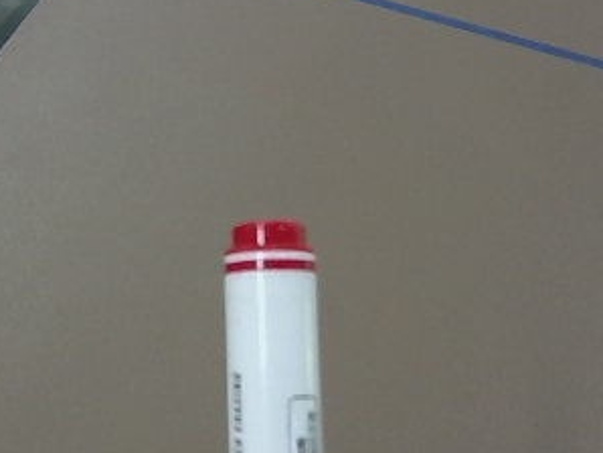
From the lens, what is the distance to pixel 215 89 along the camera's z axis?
1.787ft

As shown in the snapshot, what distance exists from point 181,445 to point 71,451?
4.5cm

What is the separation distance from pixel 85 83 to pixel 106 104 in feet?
0.064

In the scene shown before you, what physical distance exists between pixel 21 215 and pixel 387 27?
283 mm

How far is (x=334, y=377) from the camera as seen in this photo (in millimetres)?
428

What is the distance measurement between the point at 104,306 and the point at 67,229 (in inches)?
1.97

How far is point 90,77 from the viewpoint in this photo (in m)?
0.530

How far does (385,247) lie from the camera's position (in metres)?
0.487

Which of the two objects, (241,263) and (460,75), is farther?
(460,75)

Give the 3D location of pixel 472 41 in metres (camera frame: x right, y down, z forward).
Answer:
(0.111, -0.121, 0.625)

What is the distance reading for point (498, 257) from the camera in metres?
0.497

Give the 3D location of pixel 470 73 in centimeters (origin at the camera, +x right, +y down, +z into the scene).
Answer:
(10.6, -9.6, 60.1)

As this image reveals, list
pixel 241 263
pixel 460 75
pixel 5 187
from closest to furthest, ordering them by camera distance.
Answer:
pixel 241 263, pixel 5 187, pixel 460 75

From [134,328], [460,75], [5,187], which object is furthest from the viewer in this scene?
[460,75]

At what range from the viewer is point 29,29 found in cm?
54.9

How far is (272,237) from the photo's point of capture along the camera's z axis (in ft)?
0.511

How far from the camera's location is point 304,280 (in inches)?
6.16

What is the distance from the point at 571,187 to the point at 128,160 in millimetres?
250

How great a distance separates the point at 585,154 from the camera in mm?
569

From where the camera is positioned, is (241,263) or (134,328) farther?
(134,328)

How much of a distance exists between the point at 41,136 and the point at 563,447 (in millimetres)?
299

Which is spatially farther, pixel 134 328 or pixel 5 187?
pixel 5 187

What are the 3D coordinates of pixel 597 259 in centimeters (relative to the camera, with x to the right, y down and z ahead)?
(15.5, 1.7, 51.0)
